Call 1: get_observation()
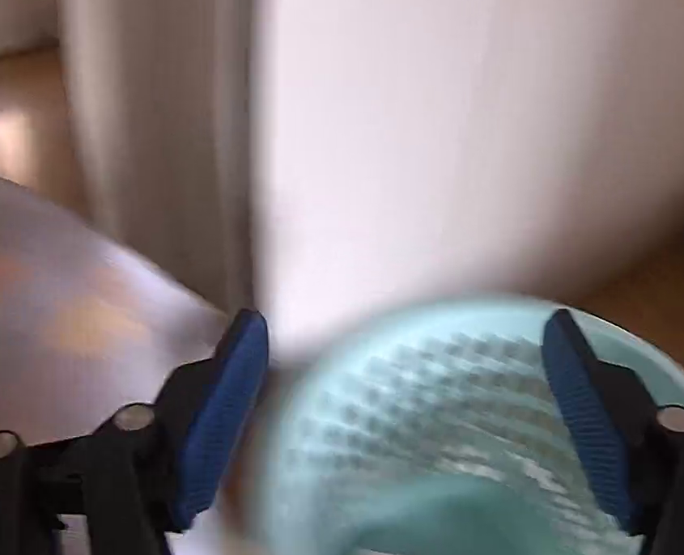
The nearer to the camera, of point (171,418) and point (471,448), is point (171,418).
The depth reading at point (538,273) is 1.09 m.
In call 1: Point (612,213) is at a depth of 1.12 m.
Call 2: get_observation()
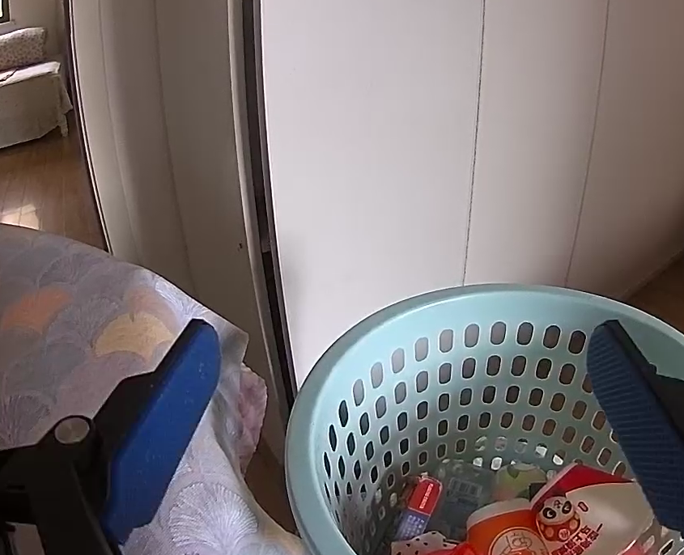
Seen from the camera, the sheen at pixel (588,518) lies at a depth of 0.27 m.
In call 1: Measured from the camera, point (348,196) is 0.63 m away.
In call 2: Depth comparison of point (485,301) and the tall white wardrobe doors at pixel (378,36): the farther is the tall white wardrobe doors at pixel (378,36).
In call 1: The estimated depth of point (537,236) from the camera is 0.98 m.
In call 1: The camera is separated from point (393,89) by 0.55 m.
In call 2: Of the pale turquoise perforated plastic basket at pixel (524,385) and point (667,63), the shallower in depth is the pale turquoise perforated plastic basket at pixel (524,385).
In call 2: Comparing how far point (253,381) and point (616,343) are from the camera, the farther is point (253,381).
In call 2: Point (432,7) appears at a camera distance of 0.56 m.
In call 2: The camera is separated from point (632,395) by 0.09 m.
